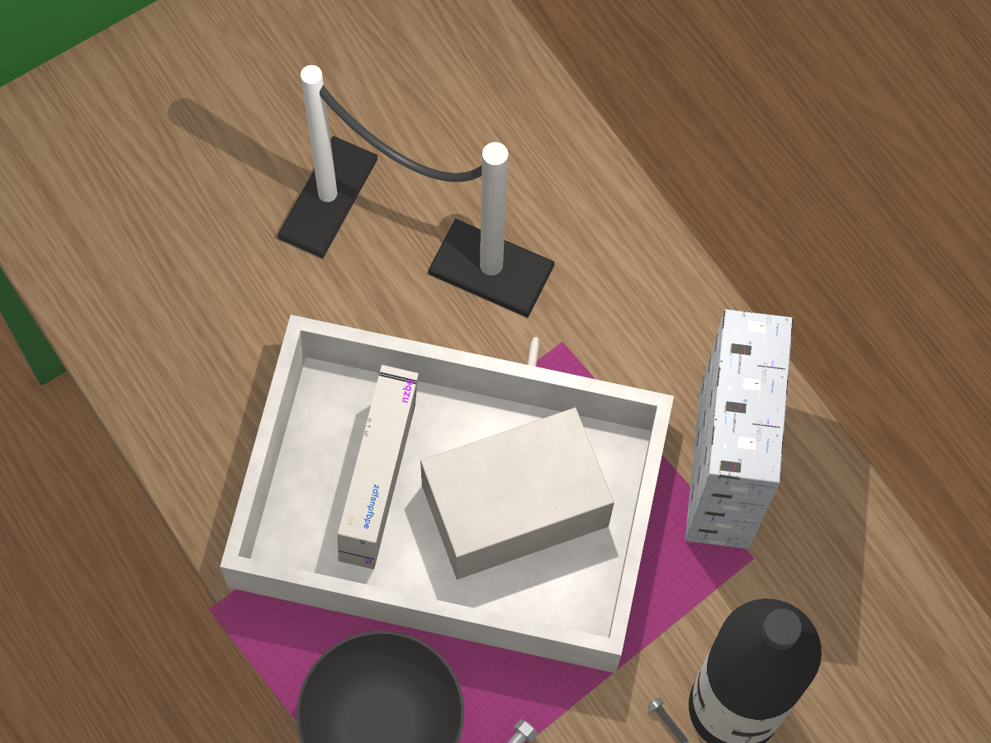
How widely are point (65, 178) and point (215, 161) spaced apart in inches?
6.14

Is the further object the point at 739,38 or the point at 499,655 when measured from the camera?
the point at 739,38

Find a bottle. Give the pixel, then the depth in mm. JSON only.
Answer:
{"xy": [754, 673], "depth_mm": 1693}

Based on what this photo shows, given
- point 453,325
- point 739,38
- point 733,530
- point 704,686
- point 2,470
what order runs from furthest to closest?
point 739,38 > point 2,470 > point 453,325 > point 733,530 > point 704,686

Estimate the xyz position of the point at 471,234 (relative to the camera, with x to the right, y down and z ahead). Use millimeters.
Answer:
(-24, -140, 2098)

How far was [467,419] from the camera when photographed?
203.9 centimetres

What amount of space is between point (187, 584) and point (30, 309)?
0.742 meters

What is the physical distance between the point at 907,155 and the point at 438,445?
3.985 feet

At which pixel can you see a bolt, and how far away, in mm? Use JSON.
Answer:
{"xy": [666, 719], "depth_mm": 1927}

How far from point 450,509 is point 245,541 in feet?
0.643

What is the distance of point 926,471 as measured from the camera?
2.804m

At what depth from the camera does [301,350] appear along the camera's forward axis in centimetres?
202.6

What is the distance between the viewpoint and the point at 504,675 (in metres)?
1.949

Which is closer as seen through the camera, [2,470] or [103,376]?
[103,376]

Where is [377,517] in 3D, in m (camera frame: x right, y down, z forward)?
(-0.109, 0.135, 1.901)

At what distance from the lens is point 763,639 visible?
5.465 ft

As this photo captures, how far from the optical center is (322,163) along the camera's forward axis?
202.8 centimetres

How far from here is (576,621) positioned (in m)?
1.967

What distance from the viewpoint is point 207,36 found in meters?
2.193
